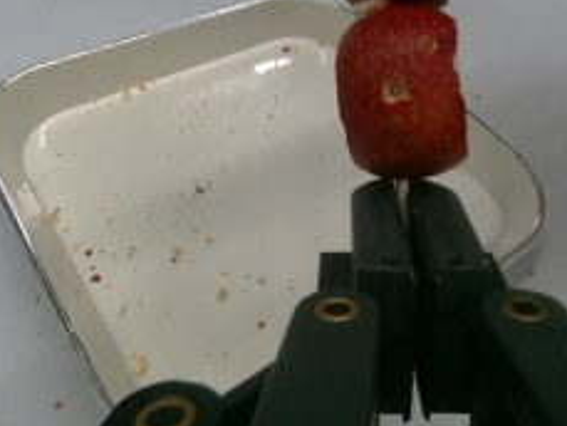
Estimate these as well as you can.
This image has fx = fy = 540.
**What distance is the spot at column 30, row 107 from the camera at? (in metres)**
approx. 0.198m

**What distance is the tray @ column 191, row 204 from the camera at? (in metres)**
approx. 0.184m

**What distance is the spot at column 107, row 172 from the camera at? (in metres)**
approx. 0.191m

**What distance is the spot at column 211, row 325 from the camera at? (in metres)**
approx. 0.159m

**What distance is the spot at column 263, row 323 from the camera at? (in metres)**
approx. 0.160m

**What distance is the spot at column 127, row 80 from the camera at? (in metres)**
approx. 0.214m

